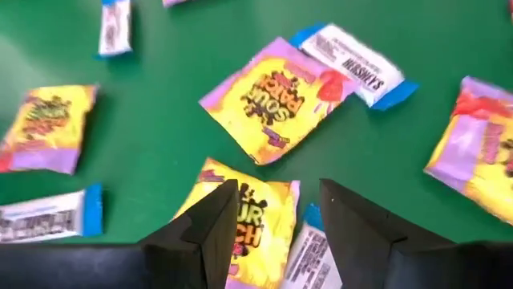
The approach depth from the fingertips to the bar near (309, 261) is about 0.8 centimeters.
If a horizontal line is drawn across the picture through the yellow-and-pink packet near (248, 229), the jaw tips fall above it.
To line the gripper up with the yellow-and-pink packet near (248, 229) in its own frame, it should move 1.5 centimeters to the left and 3.6 centimeters down.
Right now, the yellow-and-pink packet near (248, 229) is 4.5 centimeters from the gripper tips.
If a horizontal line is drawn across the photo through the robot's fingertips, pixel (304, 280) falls below it.
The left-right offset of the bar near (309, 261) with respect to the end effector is 1.6 centimeters to the right.
